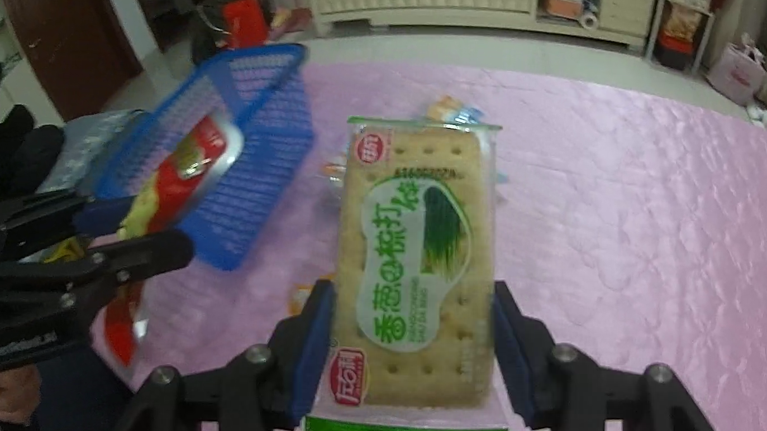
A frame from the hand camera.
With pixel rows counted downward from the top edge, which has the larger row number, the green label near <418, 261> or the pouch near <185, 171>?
The green label.
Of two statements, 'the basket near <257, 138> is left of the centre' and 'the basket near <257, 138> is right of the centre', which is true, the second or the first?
The first.
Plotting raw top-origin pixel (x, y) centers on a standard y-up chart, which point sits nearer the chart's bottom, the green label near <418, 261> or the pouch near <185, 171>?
The pouch.
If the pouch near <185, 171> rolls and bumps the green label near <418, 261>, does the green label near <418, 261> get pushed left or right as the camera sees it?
Right.
